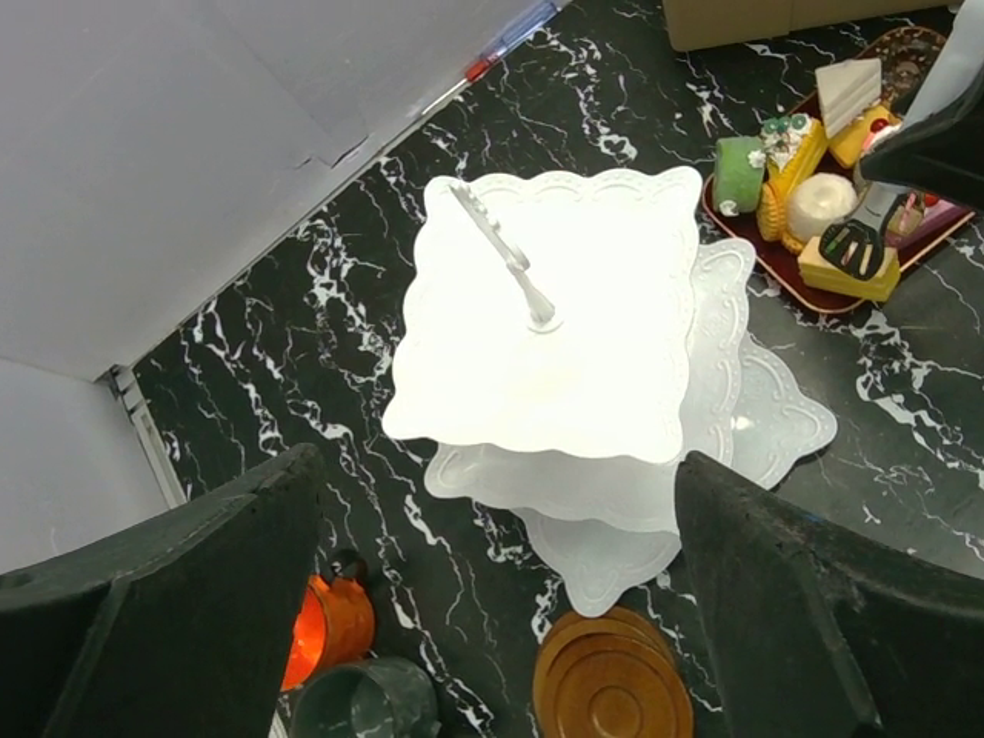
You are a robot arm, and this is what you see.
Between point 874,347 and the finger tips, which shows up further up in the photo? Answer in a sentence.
Point 874,347 is further up in the photo.
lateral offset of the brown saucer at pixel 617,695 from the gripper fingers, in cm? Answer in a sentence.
The arm's lateral step to align the jaws with the brown saucer at pixel 617,695 is 8.2 cm to the right.
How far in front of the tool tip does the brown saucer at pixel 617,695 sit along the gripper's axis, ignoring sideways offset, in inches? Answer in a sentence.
The fingertips would draw even with the brown saucer at pixel 617,695 after a forward move of 1.9 in.
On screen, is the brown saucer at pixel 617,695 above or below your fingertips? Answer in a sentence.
In the photo, the brown saucer at pixel 617,695 is below the fingertips.
